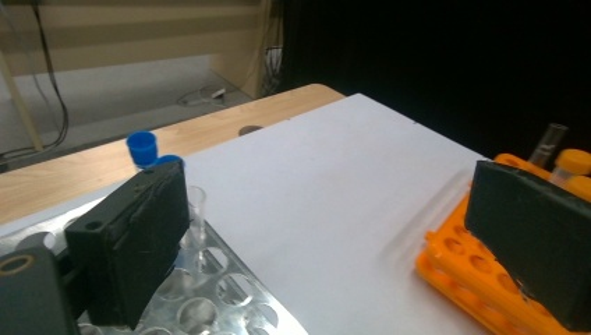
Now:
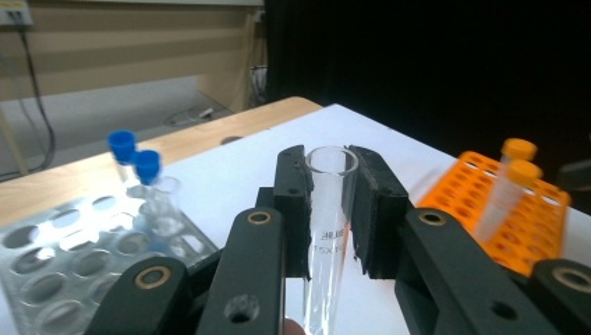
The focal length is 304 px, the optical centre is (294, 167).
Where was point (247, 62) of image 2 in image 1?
[262, 41]
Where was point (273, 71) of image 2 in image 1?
[289, 54]
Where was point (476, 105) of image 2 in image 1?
[502, 97]
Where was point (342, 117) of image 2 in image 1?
[365, 108]
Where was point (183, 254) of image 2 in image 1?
[208, 269]
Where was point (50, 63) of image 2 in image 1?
[63, 38]
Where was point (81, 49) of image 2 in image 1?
[94, 24]
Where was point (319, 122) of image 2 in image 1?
[342, 112]
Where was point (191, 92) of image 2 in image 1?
[204, 72]
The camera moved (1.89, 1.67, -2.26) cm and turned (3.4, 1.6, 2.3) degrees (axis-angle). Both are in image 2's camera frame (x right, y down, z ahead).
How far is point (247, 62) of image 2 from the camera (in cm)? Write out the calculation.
In image 1: (262, 41)
Lens distortion: small
With the camera's turn undone = (262, 41) rotated by (-3.4, -1.6, -2.3) degrees = (250, 63)
Shift in x = 250 - 247 = 3 px, too small to triangulate
Depth by eye: about 179.5 cm
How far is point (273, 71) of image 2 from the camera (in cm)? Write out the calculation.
In image 1: (289, 54)
Lens distortion: small
With the camera's turn undone = (289, 54) rotated by (-3.4, -1.6, -2.3) degrees = (277, 74)
Shift in x = 277 - 273 = 4 px, too small to triangulate
Depth by eye: about 146.1 cm
